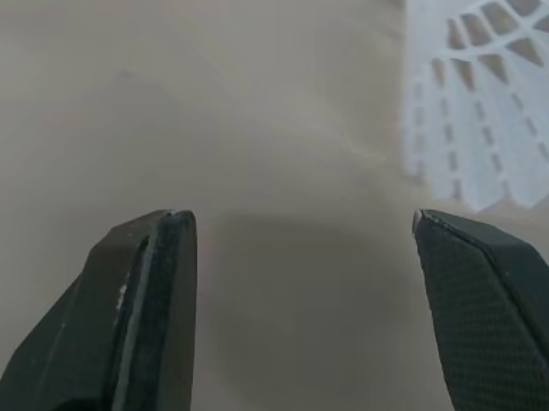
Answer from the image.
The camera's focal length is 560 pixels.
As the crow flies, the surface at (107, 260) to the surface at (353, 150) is 7 centimeters.
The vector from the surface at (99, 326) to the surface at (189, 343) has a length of 2 centimeters.
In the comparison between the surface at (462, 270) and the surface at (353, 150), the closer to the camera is the surface at (462, 270).
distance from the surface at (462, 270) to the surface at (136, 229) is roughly 5 centimeters
